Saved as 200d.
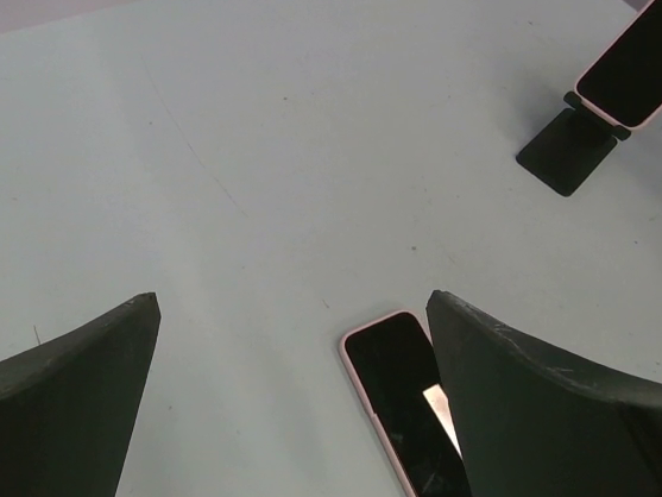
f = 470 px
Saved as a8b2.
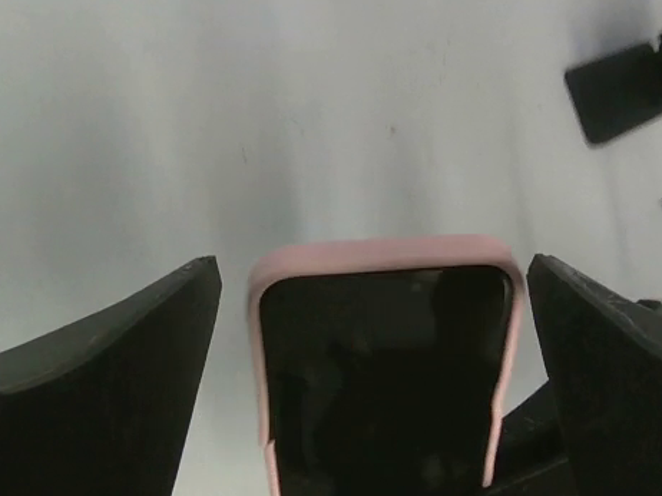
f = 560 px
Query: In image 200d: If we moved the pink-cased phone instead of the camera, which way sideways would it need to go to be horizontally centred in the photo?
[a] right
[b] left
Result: [b] left
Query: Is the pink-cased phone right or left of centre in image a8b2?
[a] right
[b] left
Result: [a] right
